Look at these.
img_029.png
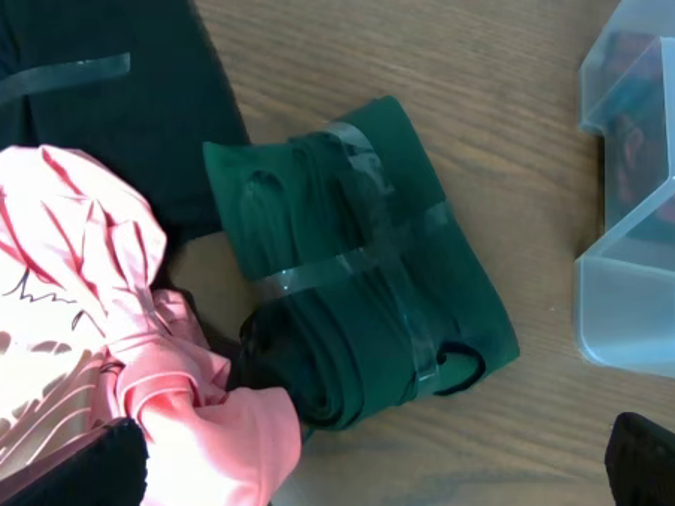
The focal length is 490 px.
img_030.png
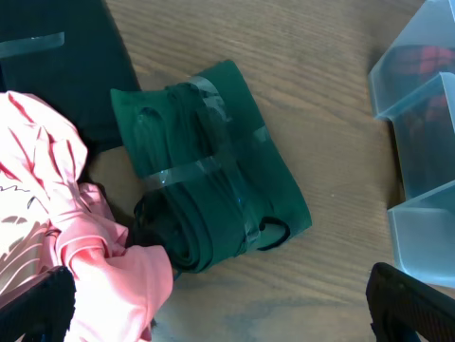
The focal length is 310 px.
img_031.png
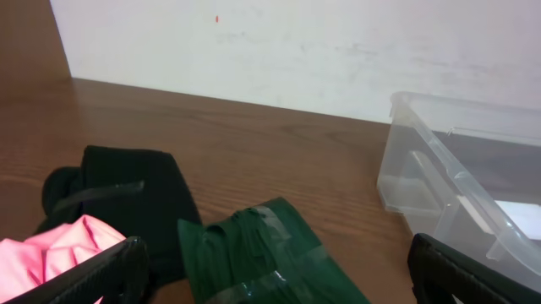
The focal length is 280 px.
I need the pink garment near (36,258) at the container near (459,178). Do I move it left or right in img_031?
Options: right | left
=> right
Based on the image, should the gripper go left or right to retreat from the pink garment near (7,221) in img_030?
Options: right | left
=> right
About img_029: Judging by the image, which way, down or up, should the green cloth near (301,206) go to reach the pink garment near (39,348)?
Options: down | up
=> down
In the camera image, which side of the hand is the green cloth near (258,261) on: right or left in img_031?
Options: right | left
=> left
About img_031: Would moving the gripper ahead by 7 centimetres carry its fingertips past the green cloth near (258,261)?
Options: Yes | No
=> No
